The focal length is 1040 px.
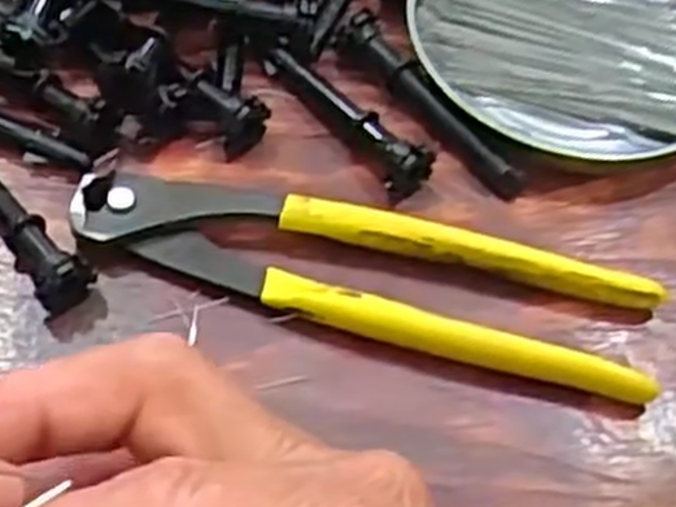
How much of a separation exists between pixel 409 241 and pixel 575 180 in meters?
0.078

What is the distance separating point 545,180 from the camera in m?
0.401

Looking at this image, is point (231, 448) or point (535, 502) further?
point (535, 502)

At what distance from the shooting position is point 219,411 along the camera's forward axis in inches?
8.33

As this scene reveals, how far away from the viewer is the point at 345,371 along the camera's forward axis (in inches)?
13.86

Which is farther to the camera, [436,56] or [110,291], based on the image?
[436,56]

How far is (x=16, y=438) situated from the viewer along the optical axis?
19.8cm

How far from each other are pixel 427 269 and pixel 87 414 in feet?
0.627

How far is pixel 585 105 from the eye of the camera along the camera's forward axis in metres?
0.416

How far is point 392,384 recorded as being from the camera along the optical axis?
1.156 ft

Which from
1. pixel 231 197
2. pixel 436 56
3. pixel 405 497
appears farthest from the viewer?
pixel 436 56

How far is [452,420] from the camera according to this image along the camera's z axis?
1.147 feet

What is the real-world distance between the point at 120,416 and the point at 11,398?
0.022 m

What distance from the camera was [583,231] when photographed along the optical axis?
0.394 meters

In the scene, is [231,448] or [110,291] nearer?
[231,448]

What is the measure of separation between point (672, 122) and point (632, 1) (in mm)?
66

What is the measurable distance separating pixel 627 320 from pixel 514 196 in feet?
0.199

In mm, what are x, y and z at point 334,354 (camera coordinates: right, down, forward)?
(-1, 34, 354)

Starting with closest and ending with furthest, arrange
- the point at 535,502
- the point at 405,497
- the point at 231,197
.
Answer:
the point at 405,497 → the point at 535,502 → the point at 231,197

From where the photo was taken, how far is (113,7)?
39.1cm

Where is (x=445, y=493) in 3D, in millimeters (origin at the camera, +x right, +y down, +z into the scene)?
(34, 77, 337)

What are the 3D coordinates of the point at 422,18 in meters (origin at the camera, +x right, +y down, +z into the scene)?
(0.035, -0.097, 0.429)

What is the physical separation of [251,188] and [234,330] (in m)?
0.060
